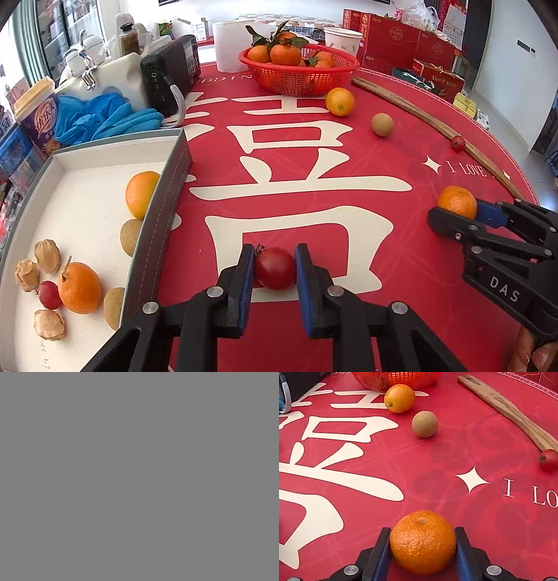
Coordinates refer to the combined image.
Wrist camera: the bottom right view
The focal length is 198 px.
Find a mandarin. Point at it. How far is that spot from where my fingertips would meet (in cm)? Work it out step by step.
Where the fingertips would meet: pixel (424, 536), depth: about 12.9 cm
Mandarin: pixel (422, 542), depth: about 9.2 cm
Forward = object depth - fingertip depth = 9.2 - 12.9 = -3.7 cm
Right of the fingertips: about -0.1 cm
Down from the fingertips: about -0.8 cm
Total distance = sqrt(forward^2 + right^2 + down^2) = sqrt((-3.7)^2 + (-0.1)^2 + (-0.8)^2) = 3.8 cm
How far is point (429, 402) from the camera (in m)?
0.232
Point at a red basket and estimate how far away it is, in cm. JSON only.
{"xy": [398, 375], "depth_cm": 21.3}
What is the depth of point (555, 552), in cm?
11.4
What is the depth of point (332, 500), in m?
0.146
